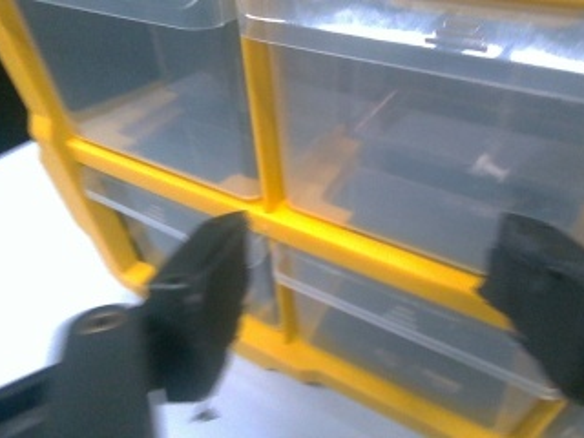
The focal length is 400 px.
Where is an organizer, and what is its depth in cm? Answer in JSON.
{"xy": [491, 369], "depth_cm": 13.7}
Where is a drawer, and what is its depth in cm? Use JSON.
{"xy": [139, 57], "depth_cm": 14.0}
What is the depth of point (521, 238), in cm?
8.3
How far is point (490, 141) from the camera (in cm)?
10.4
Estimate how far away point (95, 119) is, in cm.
17.8
